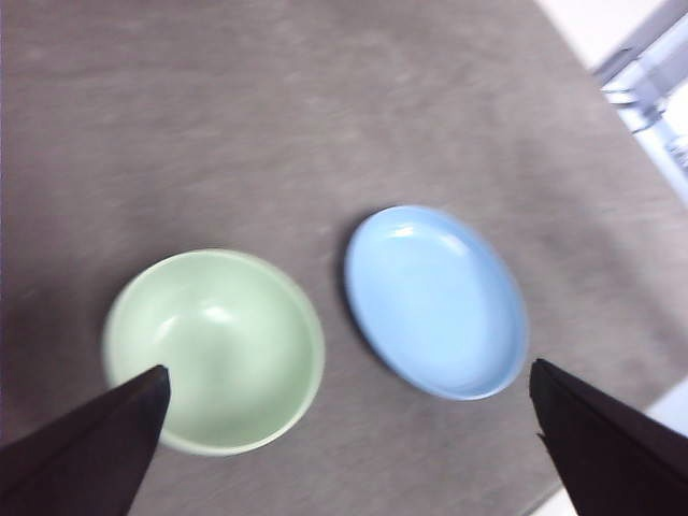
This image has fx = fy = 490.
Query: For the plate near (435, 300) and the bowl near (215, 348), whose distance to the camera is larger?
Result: the plate
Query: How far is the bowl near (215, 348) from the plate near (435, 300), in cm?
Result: 22.4 cm
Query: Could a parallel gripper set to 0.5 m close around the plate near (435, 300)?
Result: yes
